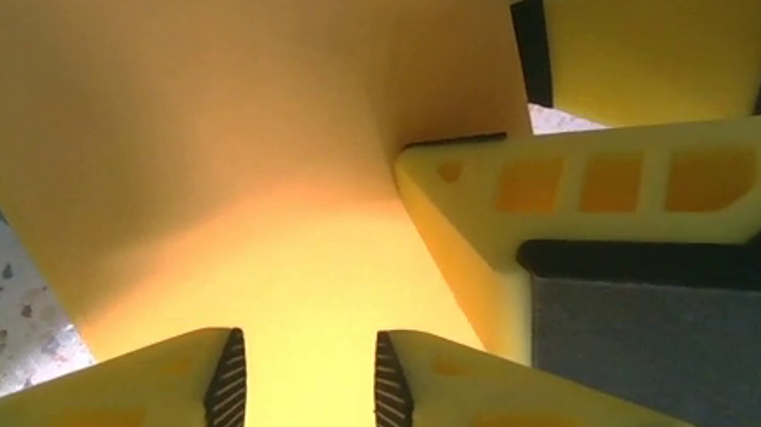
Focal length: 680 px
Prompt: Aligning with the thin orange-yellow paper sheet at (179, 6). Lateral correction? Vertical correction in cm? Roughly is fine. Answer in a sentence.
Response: Lining the jaws up with the thin orange-yellow paper sheet at (179, 6) requires a translation of 2 cm to the left and 4 cm up.

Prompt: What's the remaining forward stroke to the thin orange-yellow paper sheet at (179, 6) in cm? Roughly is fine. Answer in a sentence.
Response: The approach depth from the fingertips to the thin orange-yellow paper sheet at (179, 6) is about 3 cm.

